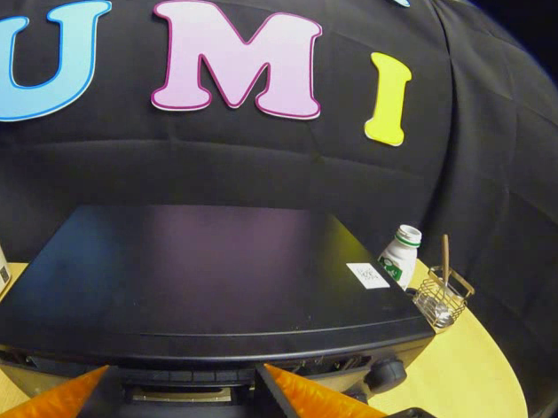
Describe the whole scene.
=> A wide, black-topped appliance sits on a pale yellow table in front of a black cloth backdrop. Large colourful letters hang on the cloth, and a white bottle and a small wire basket stand to the right. Orange gripper fingers reach in from the bottom edge.
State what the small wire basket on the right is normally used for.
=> Holding small items
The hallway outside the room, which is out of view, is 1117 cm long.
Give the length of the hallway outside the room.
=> 1117 cm
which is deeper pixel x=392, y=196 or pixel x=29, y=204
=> pixel x=392, y=196
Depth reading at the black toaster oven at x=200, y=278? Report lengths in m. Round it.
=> 0.20
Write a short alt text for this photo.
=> A robot gripper faces a black-topped appliance on a table beneath colourful letters on a black cloth.
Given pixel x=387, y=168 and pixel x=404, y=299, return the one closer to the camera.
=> pixel x=404, y=299
